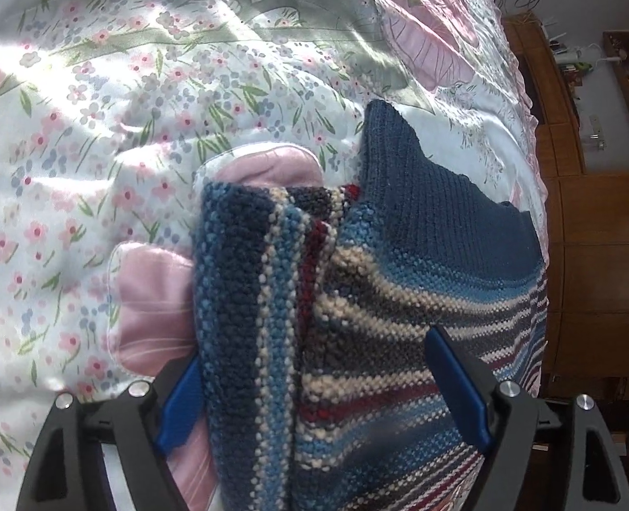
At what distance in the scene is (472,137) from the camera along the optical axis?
235 mm

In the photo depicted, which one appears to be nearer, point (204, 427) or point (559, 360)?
point (204, 427)

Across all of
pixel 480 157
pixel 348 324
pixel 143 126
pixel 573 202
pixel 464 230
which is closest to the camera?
pixel 143 126

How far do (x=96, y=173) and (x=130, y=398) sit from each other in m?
0.07

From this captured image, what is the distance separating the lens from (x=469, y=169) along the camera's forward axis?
23.6 centimetres

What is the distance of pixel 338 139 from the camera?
136mm

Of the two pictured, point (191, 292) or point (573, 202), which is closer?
point (191, 292)

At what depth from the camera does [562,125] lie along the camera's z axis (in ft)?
3.59

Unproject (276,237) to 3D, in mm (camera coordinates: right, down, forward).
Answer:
(-12, -6, 93)

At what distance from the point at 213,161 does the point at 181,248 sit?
0.03m

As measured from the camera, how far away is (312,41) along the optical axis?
0.12 m

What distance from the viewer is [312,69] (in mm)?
123

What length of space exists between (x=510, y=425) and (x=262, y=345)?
7.7cm

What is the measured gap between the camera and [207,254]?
8.5 cm

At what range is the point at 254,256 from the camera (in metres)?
0.09

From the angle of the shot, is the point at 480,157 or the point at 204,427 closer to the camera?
the point at 204,427

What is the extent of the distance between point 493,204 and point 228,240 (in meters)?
0.27

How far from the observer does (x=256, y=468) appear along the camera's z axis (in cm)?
8.4

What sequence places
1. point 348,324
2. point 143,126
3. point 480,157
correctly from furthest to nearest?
point 480,157 > point 348,324 > point 143,126

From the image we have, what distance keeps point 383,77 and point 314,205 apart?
11.1 centimetres

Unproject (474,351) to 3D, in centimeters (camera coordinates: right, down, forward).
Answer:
(11.5, 6.9, 18.2)

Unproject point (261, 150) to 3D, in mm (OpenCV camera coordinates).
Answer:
(-21, -42, 110)
